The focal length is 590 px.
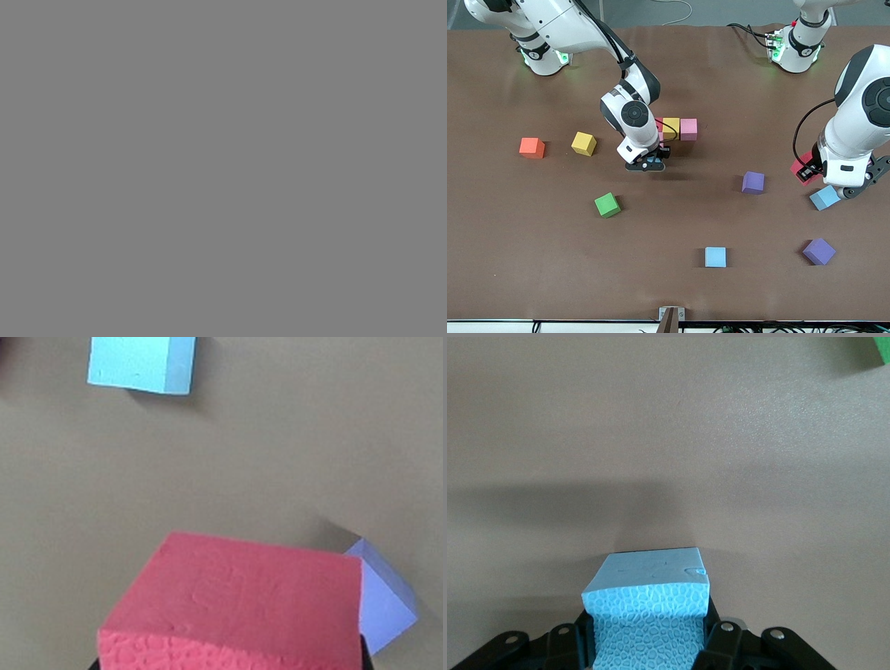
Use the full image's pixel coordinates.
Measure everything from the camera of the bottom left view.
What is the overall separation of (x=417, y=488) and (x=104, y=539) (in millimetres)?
268

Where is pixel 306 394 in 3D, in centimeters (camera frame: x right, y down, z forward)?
(6.8, -8.7, 46.2)

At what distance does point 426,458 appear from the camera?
44.9 centimetres

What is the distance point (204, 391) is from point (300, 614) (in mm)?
356

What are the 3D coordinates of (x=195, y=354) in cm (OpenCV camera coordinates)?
(-2.1, -12.1, 47.8)

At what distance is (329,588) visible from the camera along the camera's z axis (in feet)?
0.527

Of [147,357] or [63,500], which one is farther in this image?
[63,500]

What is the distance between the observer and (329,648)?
0.134 meters

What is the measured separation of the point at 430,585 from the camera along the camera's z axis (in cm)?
46.7

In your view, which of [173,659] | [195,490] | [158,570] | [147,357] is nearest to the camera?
[173,659]

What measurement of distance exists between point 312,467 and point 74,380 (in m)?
0.214

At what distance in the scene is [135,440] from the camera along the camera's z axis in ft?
1.653

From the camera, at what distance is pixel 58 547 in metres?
0.540

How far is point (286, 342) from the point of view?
1.501 ft

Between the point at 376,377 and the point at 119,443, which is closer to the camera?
the point at 376,377

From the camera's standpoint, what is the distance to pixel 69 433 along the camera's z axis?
0.517 m

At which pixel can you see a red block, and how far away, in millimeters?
[231,661], 133 millimeters

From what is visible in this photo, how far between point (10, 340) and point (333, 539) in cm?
32.2
